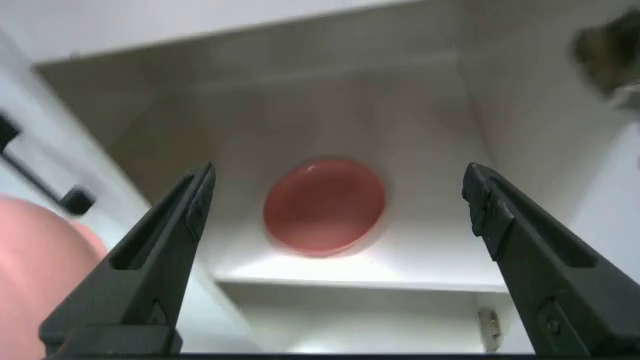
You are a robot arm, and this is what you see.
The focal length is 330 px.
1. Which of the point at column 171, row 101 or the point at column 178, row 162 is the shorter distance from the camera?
point at column 178, row 162
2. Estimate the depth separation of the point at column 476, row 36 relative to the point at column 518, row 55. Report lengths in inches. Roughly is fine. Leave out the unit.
6
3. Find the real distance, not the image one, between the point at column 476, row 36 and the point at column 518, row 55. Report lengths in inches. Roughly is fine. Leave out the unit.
7
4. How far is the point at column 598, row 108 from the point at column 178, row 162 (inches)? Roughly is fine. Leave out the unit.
22
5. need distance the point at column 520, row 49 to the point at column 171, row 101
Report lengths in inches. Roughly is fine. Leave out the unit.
25
